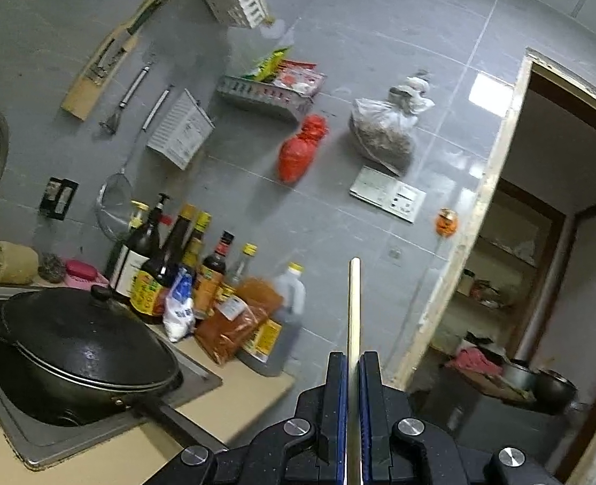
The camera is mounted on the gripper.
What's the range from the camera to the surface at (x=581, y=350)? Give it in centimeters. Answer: 102.7 centimeters
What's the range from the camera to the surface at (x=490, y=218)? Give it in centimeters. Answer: 195.7 centimeters
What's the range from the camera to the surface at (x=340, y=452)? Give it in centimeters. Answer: 6.8 centimeters
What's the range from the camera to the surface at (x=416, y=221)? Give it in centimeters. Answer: 76.1 centimeters
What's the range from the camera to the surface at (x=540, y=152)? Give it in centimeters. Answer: 152.7 centimeters
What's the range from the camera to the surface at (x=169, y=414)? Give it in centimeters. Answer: 31.0 centimeters
